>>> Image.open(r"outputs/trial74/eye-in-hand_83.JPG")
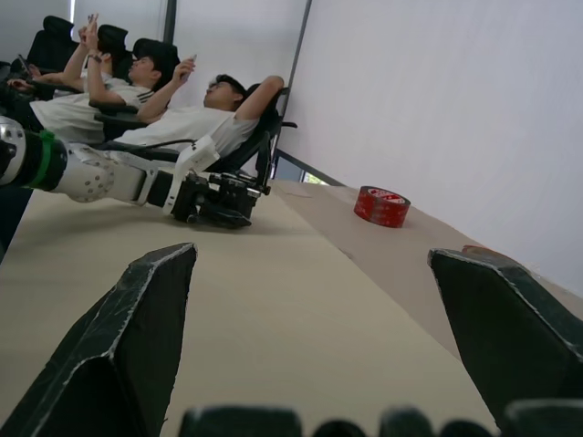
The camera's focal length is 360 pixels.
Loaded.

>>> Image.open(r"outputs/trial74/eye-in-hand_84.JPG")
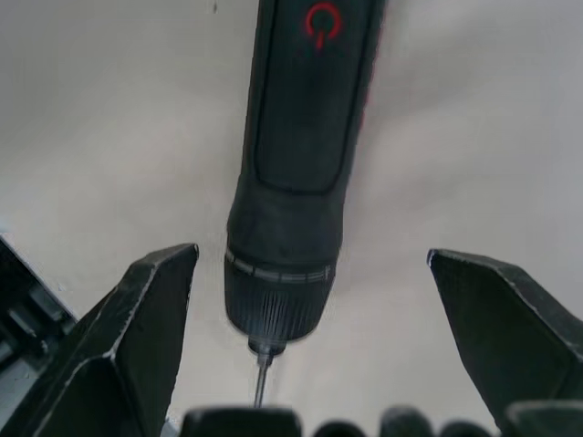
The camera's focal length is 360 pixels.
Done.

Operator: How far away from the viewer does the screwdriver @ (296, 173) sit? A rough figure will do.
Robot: 10 centimeters
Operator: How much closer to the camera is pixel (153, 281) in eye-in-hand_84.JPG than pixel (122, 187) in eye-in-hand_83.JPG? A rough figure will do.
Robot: 38 centimeters
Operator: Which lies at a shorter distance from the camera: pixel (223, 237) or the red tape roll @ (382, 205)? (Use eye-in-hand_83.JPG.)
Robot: pixel (223, 237)
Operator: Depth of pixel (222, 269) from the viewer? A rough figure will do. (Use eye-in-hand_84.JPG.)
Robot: 15 centimeters
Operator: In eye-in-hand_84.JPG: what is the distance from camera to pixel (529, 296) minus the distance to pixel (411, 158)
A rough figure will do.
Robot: -6 centimeters
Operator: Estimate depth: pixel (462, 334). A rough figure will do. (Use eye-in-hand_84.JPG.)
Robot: 9 centimeters
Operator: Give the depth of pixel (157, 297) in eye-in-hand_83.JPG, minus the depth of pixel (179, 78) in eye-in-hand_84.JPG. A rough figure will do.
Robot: -5 centimeters
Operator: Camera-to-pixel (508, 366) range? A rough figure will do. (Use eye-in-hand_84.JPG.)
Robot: 7 centimeters
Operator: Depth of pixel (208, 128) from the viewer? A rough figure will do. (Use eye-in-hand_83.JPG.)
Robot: 138 centimeters
